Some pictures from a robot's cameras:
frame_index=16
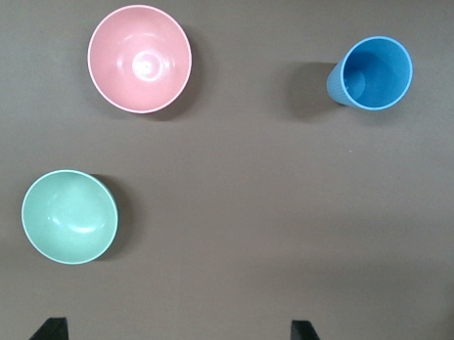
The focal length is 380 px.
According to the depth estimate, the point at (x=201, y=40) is 0.542 m from the camera.
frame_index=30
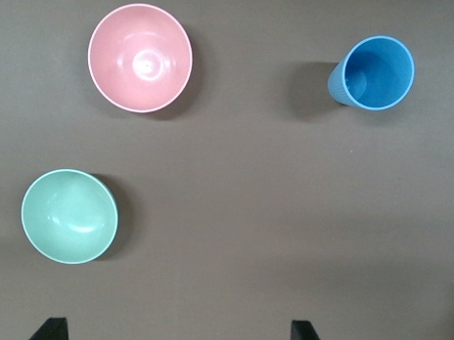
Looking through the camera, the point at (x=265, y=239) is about 0.572 m away.
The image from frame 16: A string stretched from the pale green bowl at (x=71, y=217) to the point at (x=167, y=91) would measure 0.241 m.
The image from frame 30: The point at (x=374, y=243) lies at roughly 0.576 m from the camera.
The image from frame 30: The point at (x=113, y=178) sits 0.559 m from the camera.
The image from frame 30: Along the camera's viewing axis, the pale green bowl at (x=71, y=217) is 0.559 m out.
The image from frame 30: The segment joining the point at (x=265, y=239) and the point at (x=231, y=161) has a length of 0.131 m.
